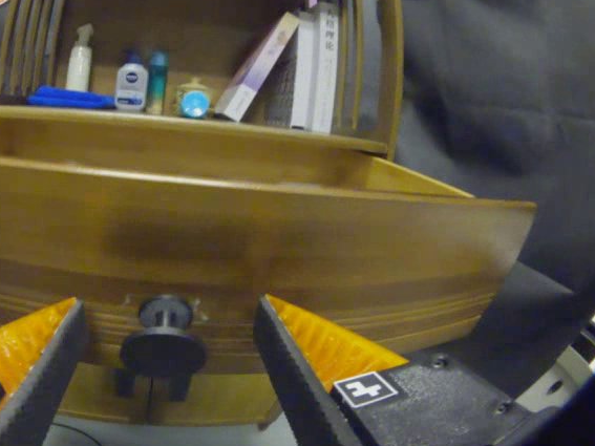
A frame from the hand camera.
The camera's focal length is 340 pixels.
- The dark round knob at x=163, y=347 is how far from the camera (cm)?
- approx. 12.0 centimetres
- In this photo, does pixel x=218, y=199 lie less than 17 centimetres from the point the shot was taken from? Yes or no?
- yes
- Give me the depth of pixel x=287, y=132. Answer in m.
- approx. 0.388 metres
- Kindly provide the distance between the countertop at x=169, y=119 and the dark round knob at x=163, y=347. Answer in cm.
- approx. 29.3 centimetres
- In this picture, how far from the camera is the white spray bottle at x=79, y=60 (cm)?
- approx. 47.5 centimetres
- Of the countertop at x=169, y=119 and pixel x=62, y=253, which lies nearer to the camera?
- pixel x=62, y=253
